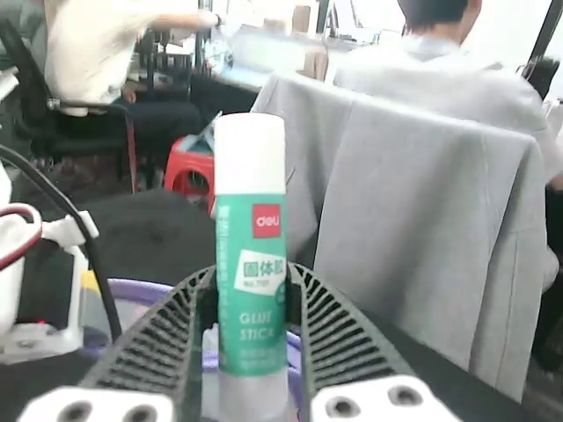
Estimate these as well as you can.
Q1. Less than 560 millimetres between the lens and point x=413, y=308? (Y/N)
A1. N.

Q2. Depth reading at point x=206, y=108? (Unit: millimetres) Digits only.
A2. 2493

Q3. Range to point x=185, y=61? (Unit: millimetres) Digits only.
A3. 2455

